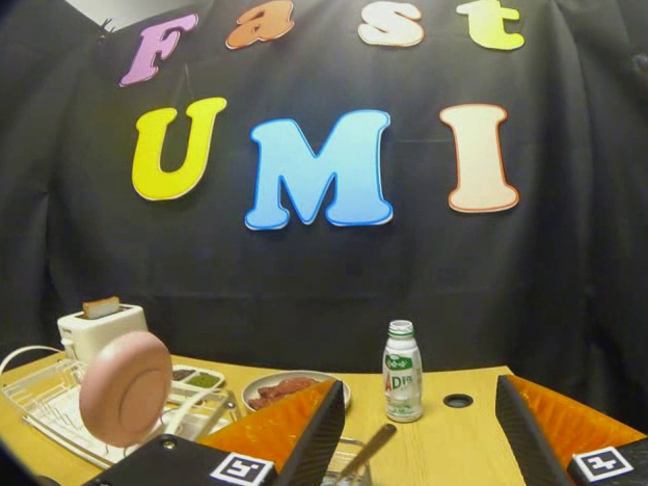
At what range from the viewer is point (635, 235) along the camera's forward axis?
483 millimetres

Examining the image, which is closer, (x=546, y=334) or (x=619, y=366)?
(x=619, y=366)

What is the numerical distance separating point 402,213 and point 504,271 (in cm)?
27.2

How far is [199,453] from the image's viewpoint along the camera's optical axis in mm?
76

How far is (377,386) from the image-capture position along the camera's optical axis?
2.068 ft

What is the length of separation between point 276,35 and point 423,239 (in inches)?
31.19

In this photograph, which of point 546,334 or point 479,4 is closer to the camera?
point 546,334

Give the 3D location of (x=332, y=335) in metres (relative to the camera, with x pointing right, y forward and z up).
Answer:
(0.012, 0.740, -0.237)

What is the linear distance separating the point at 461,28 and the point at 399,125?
423mm

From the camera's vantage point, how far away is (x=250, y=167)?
0.800m

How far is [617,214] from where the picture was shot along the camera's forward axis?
53.7 centimetres

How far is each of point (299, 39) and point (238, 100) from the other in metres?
0.261

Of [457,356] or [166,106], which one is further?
[166,106]

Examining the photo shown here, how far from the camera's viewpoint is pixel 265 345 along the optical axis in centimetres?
77.2

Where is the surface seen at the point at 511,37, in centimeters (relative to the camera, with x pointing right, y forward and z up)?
(46.8, 68.3, 68.1)

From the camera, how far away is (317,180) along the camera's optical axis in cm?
76.2

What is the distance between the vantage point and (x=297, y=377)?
64.6 centimetres

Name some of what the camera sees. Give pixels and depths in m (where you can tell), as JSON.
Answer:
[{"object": "spoon", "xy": [367, 450]}, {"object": "green cap", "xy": [402, 327], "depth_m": 0.473}, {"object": "white wire dish rack", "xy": [49, 404]}, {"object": "shallow metal dish", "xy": [287, 388]}, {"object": "white toaster", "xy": [101, 328]}, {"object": "pink plate", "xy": [125, 388]}]
